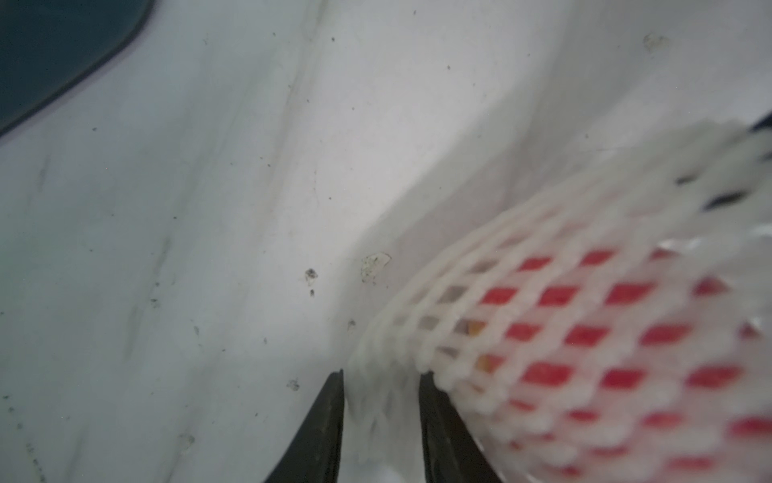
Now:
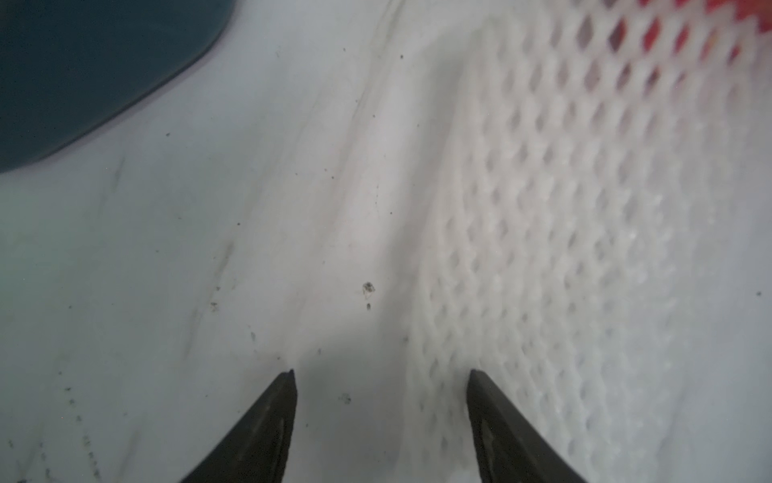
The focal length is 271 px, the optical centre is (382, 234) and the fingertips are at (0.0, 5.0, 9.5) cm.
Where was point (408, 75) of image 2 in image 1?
[340, 58]
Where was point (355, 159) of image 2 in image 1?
[290, 145]
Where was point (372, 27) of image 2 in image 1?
[301, 10]
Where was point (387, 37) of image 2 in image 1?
[317, 19]
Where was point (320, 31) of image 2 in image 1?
[248, 15]
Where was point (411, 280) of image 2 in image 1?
[354, 264]
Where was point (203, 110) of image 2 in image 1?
[130, 102]
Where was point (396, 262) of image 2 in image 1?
[338, 247]
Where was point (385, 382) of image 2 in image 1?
[332, 366]
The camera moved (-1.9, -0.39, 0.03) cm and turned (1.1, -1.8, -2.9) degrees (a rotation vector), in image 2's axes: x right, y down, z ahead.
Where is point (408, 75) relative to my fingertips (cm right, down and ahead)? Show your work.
Same point in image 1: (340, 58)
Lens distortion: small
Corrected for the turn = (340, 58) rotated by (-1.1, 1.8, 2.9) degrees = (358, 64)
Shift in x = 358 - 408 = -50 px
Pixels from centre = 358 - 382 = -24 px
Depth = (focal length × move right - pixels from centre × move ahead) / shift = (271 × (-1.9) - (-24) × 0.03) / (-50) = (-514.9 - (-0.72)) / (-50) = -514.18 / (-50) = 10.3 cm
Right of the camera ≈ 1.0 cm
Down from the camera ≈ -5.7 cm
Offset = (right, down, depth) - fingertips = (1.0, -5.7, 10.3) - (0.0, 5.0, 9.5) = (1.0, -10.7, 0.8) cm
Between the fingers? no
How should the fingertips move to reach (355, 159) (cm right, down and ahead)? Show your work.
Same point in image 1: (290, 145)
Lens distortion: small
Corrected for the turn = (290, 145) rotated by (-1.1, 1.8, 2.9) degrees = (304, 147)
Shift in x = 304 - 355 = -51 px
Pixels from centre = 304 - 382 = -78 px
Depth = (focal length × move right - pixels from centre × move ahead) / shift = (271 × (-1.9) - (-78) × 0.03) / (-51) = (-514.9 - (-2.34)) / (-51) = -512.56 / (-51) = 10.1 cm
Right of the camera ≈ -1.0 cm
Down from the camera ≈ -2.6 cm
Offset = (right, down, depth) - fingertips = (-1.0, -2.6, 10.1) - (0.0, 5.0, 9.5) = (-1.0, -7.6, 0.6) cm
Between the fingers? no
